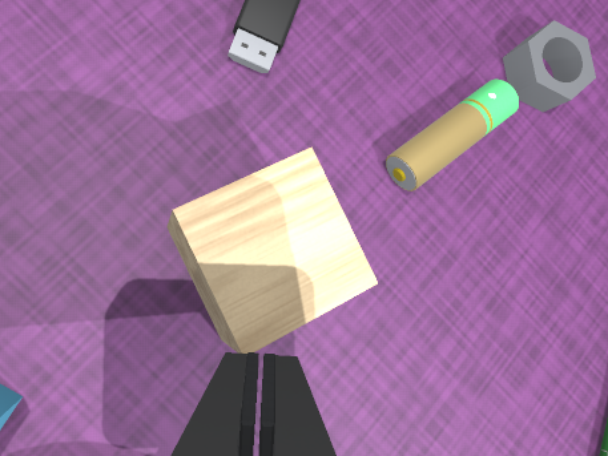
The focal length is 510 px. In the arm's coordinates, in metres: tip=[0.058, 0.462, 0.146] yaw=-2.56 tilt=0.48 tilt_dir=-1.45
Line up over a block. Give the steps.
Block: pixel (270, 251)
Spot straight below the gripper: (226, 346)
Gap right in the picture ≈ 0.003 m
Gap up in the picture ≈ 0.027 m
Picture right, in the arm's axes = (cos(yaw), sin(yaw)) = (cos(-2.56), sin(-2.56)) = (-0.836, -0.549)
Picture up, in the arm's axes = (-sin(yaw), cos(yaw)) = (0.549, -0.836)
Move = gap right · picture right + gap up · picture up = 0.003 · (-0.836, -0.549) + 0.027 · (0.549, -0.836) = (0.012, -0.024) m
Target = tip + move = (0.058, 0.462) + (0.012, -0.024) = (0.070, 0.438) m
Length of the move = √(0.012² + (-0.024)²) = 0.027 m
Lined up before moving (within 0.02 m)? 0.027 ≥ 0.02, so no
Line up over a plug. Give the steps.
Plug: pixel (265, 20)
Spot straight below the gripper: (226, 346)
Gap right in the picture ≈ 0.005 m
Gap up in the picture ≈ 0.102 m
Picture right, in the arm's axes = (cos(yaw), sin(yaw)) = (cos(-2.56), sin(-2.56)) = (-0.836, -0.549)
Picture up, in the arm's axes = (-sin(yaw), cos(yaw)) = (0.549, -0.836)
Move = gap right · picture right + gap up · picture up = 0.005 · (-0.836, -0.549) + 0.102 · (0.549, -0.836) = (0.052, -0.088) m
Target = tip + move = (0.058, 0.462) + (0.052, -0.088) = (0.110, 0.374) m
Length of the move = √(0.052² + (-0.088)²) = 0.102 m
Lined up before moving (within 0.02 m)? 0.102 ≥ 0.02, so no
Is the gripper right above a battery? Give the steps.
Battery: pixel (451, 134)
Spot straight below the gripper: (226, 346)
Gap right in the picture ≈ 0.067 m
Gap up in the picture ≈ 0.071 m
Picture right, in the arm's axes = (cos(yaw), sin(yaw)) = (cos(-2.56), sin(-2.56)) = (-0.836, -0.549)
Picture up, in the arm's axes = (-sin(yaw), cos(yaw)) = (0.549, -0.836)
Move = gap right · picture right + gap up · picture up = 0.067 · (-0.836, -0.549) + 0.071 · (0.549, -0.836) = (-0.017, -0.096) m
Target = tip + move = (0.058, 0.462) + (-0.017, -0.096) = (0.041, 0.366) m
Length of the move = √((-0.017)² + (-0.096)²) = 0.097 m
Lined up (within 0.02 m)? 0.097 ≥ 0.02, so no
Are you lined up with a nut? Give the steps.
Nut: pixel (562, 61)
Spot straight below the gripper: (226, 346)
Gap right in the picture ≈ 0.119 m
Gap up in the picture ≈ 0.108 m
Picture right, in the arm's axes = (cos(yaw), sin(yaw)) = (cos(-2.56), sin(-2.56)) = (-0.836, -0.549)
Picture up, in the arm's axes = (-sin(yaw), cos(yaw)) = (0.549, -0.836)
Move = gap right · picture right + gap up · picture up = 0.119 · (-0.836, -0.549) + 0.108 · (0.549, -0.836) = (-0.040, -0.156) m
Target = tip + move = (0.058, 0.462) + (-0.040, -0.156) = (0.018, 0.306) m
Length of the move = √((-0.040)² + (-0.156)²) = 0.161 m
Lined up (within 0.02 m)? 0.161 ≥ 0.02, so no
